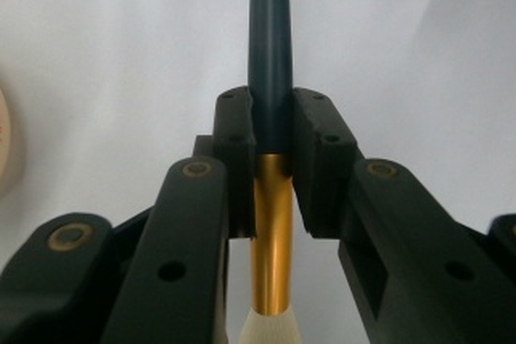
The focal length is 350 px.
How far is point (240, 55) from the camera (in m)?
0.179
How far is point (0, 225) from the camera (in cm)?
17.6
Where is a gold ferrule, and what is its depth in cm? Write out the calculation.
Location: (270, 245)
Edges: (271, 155), (271, 314)
Size in pixels = 314 - 155 = 159 px
Real size ≈ 5.1 cm
Depth = focal length × real size / size in pixels = 350 × 5.1 / 159 = 11.2 cm
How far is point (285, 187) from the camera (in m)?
0.109
